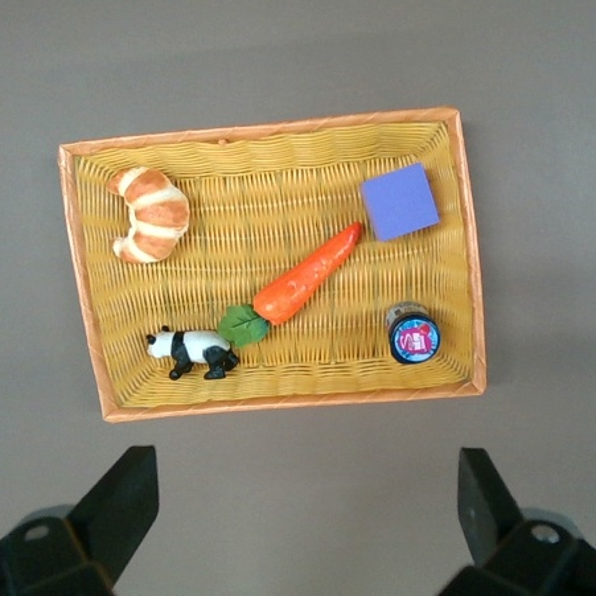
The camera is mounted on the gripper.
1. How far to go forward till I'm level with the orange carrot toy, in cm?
around 36 cm
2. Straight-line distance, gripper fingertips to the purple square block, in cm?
around 36 cm
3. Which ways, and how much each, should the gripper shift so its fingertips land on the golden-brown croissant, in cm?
left 17 cm; up 11 cm; forward 35 cm
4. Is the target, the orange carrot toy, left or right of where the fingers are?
left
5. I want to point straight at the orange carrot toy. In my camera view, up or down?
up
